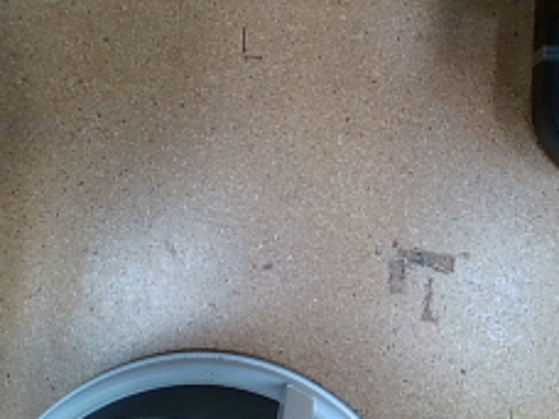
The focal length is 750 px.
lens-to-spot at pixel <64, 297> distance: 53.1 centimeters.
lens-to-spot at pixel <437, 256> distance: 51.6 centimeters.
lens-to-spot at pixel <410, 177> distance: 51.6 centimeters.
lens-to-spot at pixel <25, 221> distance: 53.2 centimeters.
